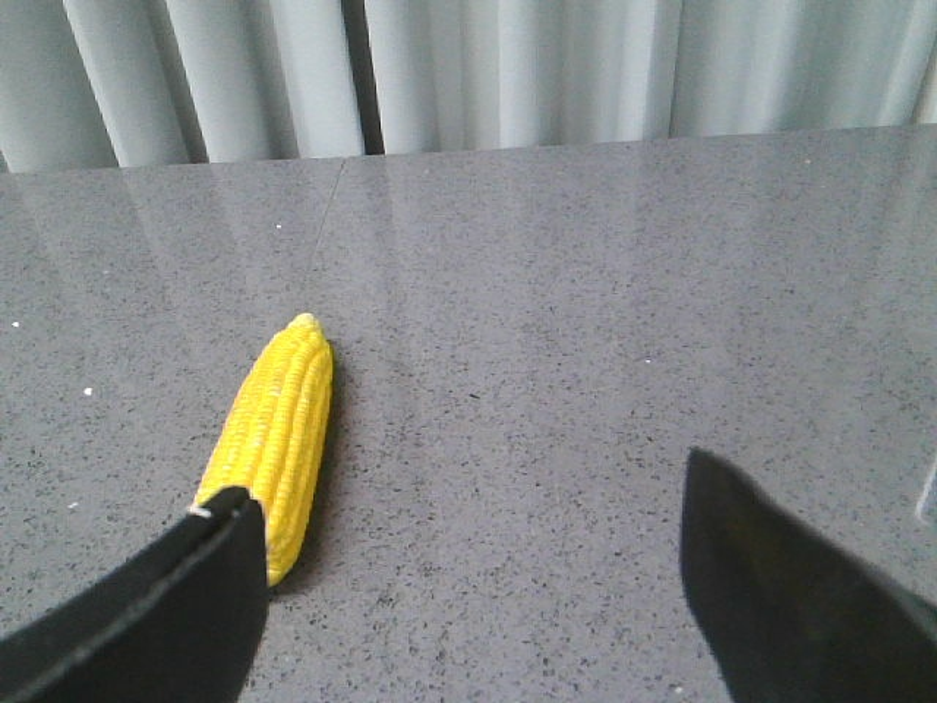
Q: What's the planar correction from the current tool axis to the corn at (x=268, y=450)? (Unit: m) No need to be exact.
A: You'd move 0.09m left and 0.09m down.
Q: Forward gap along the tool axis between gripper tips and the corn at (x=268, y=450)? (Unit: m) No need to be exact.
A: 0.18m in the pointing direction.
